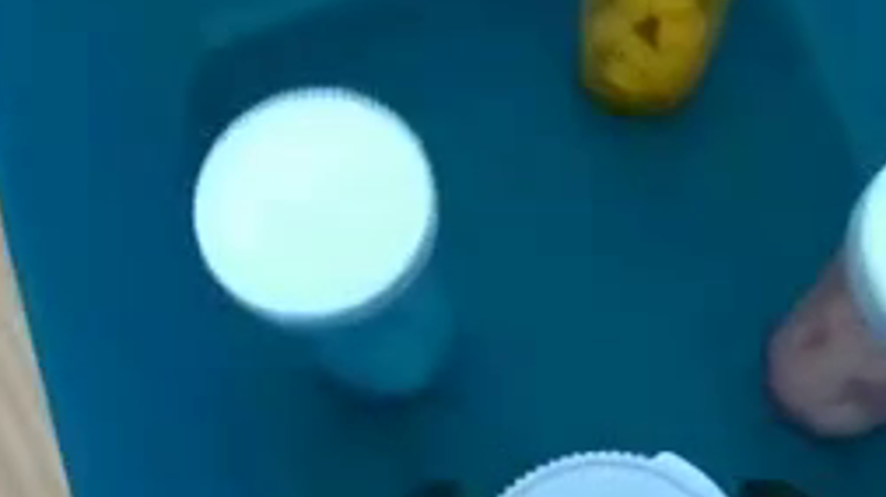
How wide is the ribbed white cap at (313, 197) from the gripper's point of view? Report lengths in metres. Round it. 0.03 m, roughly.
